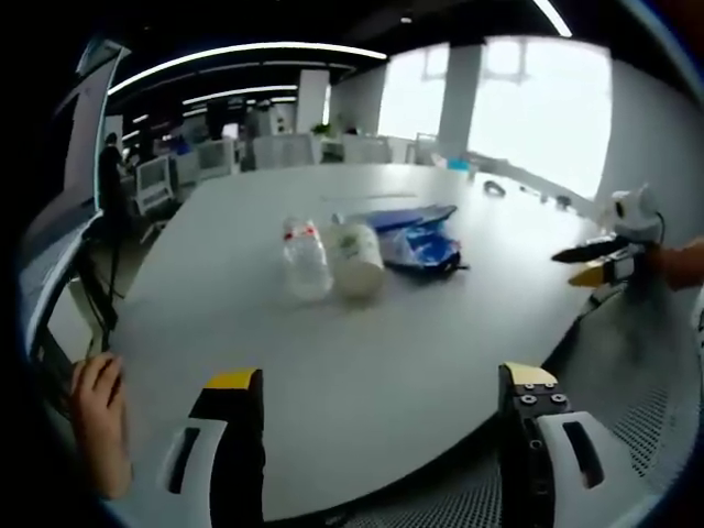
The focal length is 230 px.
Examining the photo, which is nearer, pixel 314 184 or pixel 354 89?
pixel 314 184

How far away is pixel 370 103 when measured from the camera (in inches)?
162.17

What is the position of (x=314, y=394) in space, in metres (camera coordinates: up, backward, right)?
(-0.104, -0.174, -0.051)

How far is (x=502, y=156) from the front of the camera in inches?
85.28

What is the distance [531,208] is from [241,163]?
2.877m

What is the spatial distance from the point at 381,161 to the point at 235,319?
5.867 ft

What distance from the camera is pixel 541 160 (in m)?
1.758

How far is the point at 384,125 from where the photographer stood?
397.2 centimetres

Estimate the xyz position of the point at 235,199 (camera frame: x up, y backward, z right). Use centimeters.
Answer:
(20.8, -56.7, -40.1)

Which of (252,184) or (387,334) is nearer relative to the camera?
(387,334)

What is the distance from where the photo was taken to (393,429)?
6.09 inches

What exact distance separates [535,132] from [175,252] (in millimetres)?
2879

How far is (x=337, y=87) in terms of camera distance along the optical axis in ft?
16.114

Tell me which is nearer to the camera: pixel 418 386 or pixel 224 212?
pixel 418 386

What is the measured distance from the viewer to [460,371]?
0.674ft

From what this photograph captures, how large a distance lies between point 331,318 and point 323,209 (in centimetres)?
34.5

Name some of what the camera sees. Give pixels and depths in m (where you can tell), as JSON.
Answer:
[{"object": "white cup", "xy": [356, 260], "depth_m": 0.255}, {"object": "big white table", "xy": [363, 341], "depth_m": 0.230}, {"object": "clear plastic bottle", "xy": [304, 256]}, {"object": "blue packet", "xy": [424, 248], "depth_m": 0.351}]

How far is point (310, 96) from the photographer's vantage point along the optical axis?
14.164ft
